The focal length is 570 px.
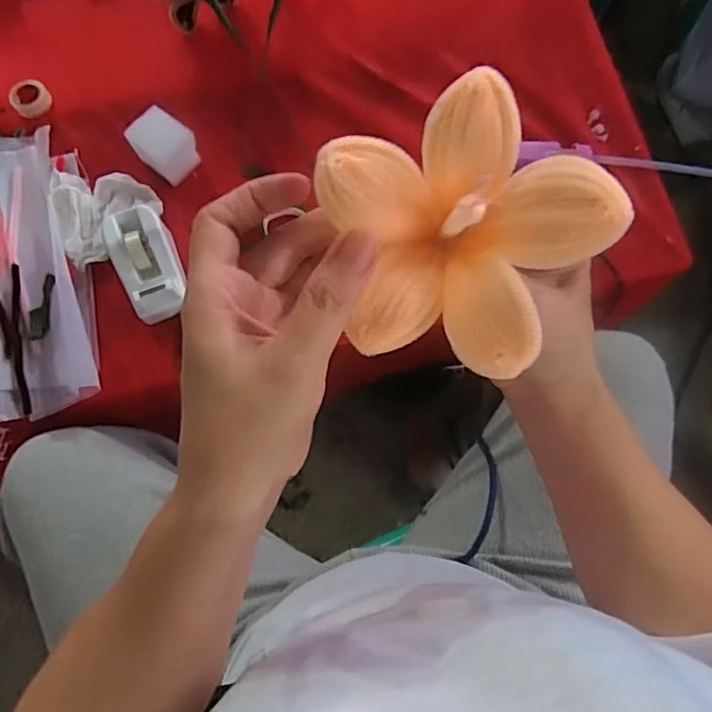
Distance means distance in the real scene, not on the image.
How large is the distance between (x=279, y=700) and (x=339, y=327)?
15.2 centimetres

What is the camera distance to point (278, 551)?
1.810 ft

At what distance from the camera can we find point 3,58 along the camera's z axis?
59.9 cm

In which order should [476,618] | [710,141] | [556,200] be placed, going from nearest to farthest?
[556,200] → [476,618] → [710,141]

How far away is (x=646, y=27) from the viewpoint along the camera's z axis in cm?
142.2

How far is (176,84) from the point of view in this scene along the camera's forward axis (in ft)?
1.977

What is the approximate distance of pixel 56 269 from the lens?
52.8 cm

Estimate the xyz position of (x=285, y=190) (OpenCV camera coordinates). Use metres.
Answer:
(-0.031, -0.073, 0.248)

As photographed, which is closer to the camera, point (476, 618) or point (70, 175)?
point (476, 618)

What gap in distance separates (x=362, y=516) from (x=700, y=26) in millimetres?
1186

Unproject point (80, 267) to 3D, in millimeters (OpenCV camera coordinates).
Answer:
(-266, -86, 550)

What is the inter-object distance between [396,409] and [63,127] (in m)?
0.636

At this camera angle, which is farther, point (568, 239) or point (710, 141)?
point (710, 141)

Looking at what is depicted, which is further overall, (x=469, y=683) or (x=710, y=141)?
(x=710, y=141)

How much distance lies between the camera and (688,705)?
0.211 metres

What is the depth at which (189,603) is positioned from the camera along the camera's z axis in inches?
9.61

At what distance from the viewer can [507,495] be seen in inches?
18.90

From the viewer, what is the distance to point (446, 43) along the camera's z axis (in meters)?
0.624

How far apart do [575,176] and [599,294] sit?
385mm

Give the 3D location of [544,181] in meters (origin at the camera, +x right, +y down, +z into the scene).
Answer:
(0.072, -0.067, 0.212)

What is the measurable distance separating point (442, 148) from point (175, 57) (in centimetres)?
50.9

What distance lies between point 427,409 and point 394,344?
726 mm

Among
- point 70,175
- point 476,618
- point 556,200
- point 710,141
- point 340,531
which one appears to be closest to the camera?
point 556,200
